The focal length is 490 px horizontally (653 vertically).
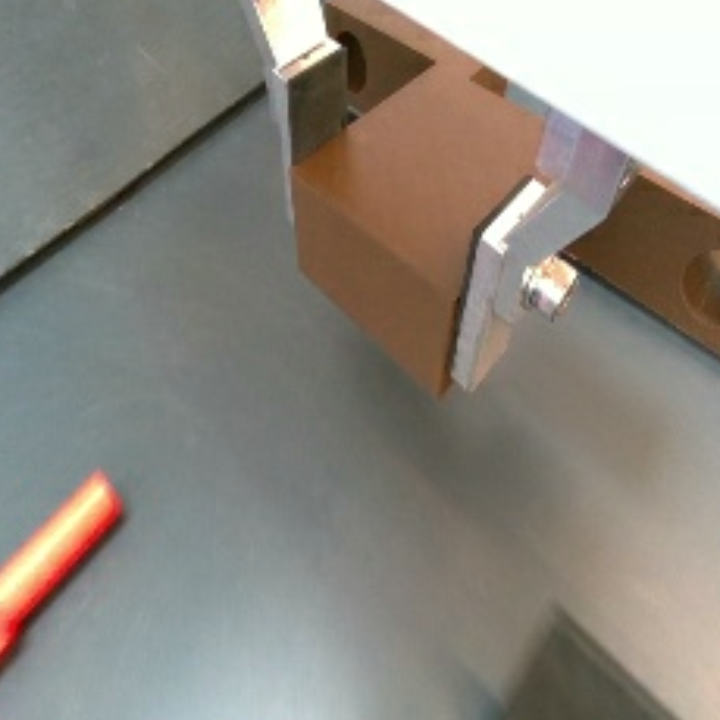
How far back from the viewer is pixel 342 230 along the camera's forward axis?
0.480ft

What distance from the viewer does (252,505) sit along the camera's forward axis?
7.78 inches

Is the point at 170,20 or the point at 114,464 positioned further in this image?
the point at 170,20

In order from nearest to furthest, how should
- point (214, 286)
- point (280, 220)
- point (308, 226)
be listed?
point (308, 226), point (214, 286), point (280, 220)

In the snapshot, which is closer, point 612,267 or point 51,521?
point 612,267

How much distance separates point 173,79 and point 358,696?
10.93 inches

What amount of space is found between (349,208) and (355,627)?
4.35 inches

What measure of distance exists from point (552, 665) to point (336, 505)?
3.52 inches

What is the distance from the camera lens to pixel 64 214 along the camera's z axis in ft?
0.867

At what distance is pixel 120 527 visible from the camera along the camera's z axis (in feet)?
0.633

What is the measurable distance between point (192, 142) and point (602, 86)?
0.974ft

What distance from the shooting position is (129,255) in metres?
0.266

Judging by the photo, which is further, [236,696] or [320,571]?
[320,571]

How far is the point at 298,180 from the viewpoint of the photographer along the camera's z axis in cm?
15.2

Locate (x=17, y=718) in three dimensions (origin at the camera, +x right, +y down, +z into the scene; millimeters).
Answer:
(-115, 90, 161)

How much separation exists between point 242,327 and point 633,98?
20.2 centimetres

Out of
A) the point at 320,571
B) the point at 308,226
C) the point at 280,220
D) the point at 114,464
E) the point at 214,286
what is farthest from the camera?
the point at 280,220

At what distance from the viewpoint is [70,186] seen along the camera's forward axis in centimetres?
26.6

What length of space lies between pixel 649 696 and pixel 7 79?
1.103ft

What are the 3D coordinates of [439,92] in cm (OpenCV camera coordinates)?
(2.9, -7.3, 17.8)

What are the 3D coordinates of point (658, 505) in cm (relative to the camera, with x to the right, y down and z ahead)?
(12.2, 4.5, 19.8)

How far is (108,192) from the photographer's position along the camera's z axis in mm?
277

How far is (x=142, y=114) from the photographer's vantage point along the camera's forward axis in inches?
11.36
